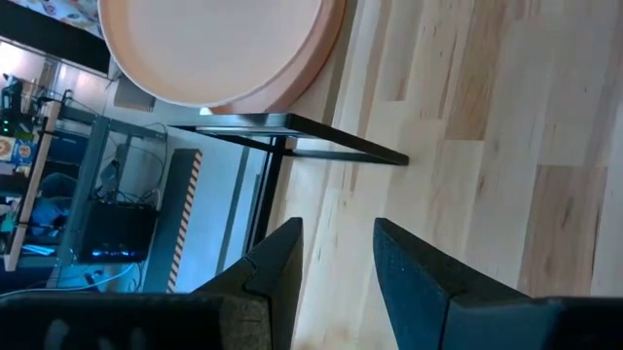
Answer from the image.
finger alignment to the tan plate @ (201, 50) = 0.10 meters to the left and 0.07 meters up
the tan plate @ (201, 50) z-depth = 0.26 meters
